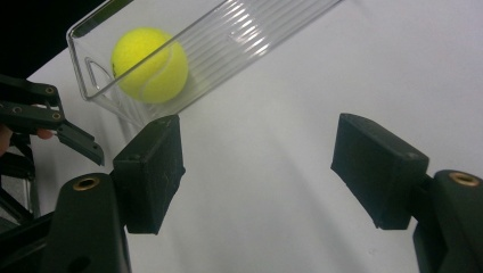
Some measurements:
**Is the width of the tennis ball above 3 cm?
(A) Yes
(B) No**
A

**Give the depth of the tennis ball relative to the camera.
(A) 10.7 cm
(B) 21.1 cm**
B

